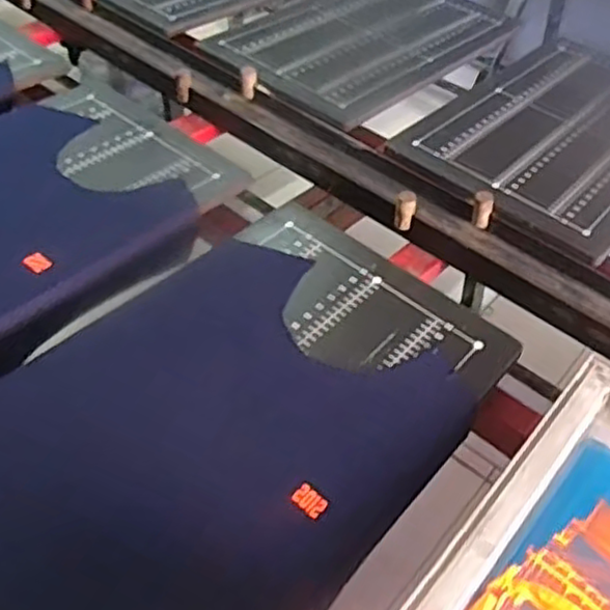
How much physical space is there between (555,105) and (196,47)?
67.2 centimetres

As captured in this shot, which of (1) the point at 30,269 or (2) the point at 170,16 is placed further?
(2) the point at 170,16

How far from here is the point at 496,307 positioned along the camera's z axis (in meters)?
1.891

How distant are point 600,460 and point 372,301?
0.318m

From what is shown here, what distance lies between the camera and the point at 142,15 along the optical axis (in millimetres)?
1375

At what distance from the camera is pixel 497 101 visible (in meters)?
1.188

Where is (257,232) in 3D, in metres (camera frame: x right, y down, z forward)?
(-0.058, -0.102, 0.966)

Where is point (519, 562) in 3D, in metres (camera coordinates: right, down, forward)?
(0.194, 0.224, 0.650)

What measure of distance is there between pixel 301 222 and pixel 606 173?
0.492 metres

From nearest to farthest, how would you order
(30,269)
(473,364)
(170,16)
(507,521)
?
1. (507,521)
2. (473,364)
3. (30,269)
4. (170,16)

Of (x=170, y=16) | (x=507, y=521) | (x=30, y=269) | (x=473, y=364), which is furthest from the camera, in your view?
(x=170, y=16)

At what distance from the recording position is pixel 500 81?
1.216 metres

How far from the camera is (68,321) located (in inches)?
36.68

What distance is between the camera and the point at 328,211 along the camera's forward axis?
1.153 meters

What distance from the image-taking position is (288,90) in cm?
120.6

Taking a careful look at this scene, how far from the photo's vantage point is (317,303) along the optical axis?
2.886 feet

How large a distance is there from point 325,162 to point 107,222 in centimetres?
31.1

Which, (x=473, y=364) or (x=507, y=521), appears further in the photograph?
(x=473, y=364)

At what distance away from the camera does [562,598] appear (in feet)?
2.051

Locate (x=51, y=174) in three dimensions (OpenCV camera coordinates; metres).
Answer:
(-0.345, -0.192, 1.056)

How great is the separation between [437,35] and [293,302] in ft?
2.430

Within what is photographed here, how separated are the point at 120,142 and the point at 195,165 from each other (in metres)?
0.122
